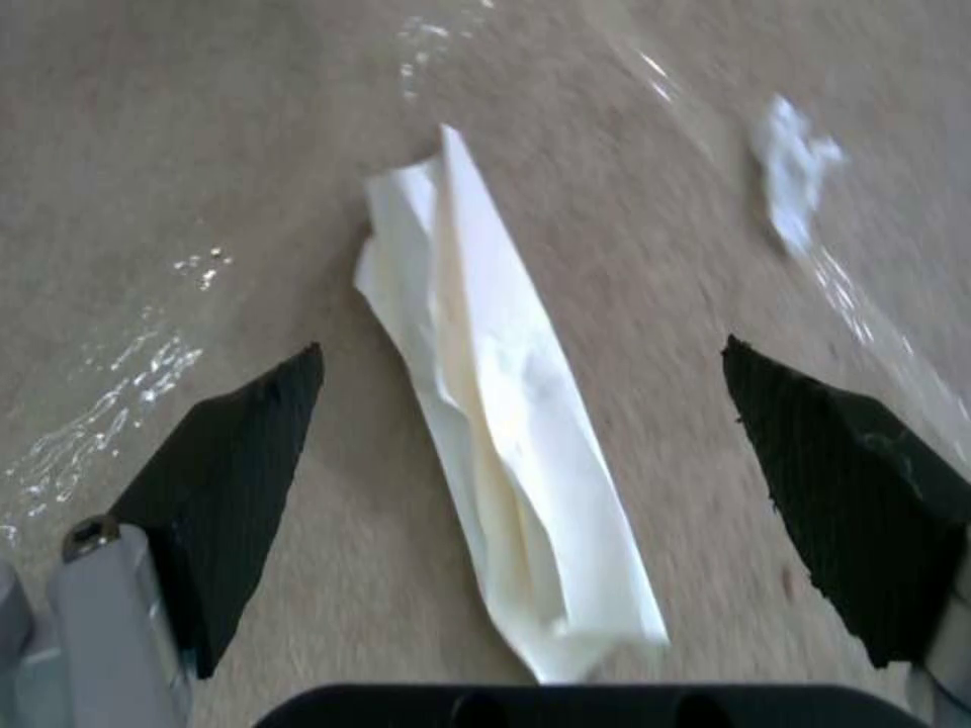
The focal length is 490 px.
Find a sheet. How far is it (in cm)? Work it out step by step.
Pixel: (506, 435)
Endpoints: (431, 440), (575, 381)
Apparent size = √((575 − 431)² + (440 − 381)²) = 156 px
True size ≈ 8.3 cm
Distance = focal length × true size / apparent size = 490 × 8.3 / 156 = 26.1 cm
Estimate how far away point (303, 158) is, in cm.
29.4
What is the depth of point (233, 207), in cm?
27.2
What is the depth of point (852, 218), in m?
0.460
